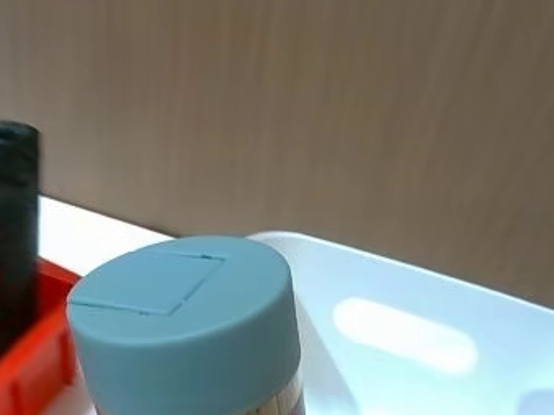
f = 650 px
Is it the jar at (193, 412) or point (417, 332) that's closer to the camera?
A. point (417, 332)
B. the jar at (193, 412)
B
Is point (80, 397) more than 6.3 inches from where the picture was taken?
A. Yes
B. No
A
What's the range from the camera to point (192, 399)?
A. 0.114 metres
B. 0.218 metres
A
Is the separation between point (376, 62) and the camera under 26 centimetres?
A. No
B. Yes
A
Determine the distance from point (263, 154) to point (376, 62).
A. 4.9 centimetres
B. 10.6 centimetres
B
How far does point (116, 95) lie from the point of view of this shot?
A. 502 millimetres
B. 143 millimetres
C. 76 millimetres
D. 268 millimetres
A
